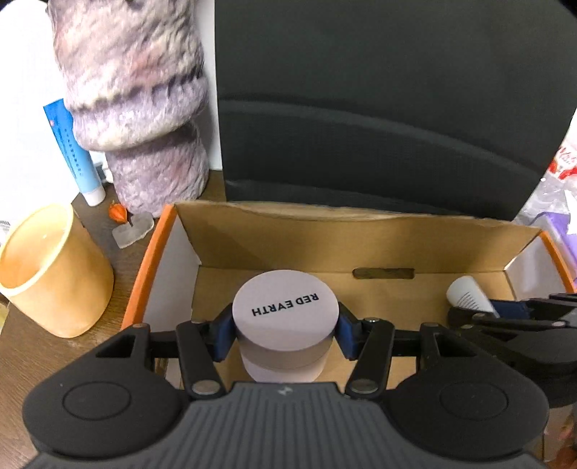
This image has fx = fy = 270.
Operator: Estimate how far from the lens the big dark panel @ (379, 108) is. Answer in metres.
Robot: 0.139
Operator: What's the distance from my viewpoint to the cardboard box @ (360, 234) in metres?
Robot: 0.184
Operator: Need depth of the spot at (131, 70) from the camera. Answer in metres.
Robot: 0.133
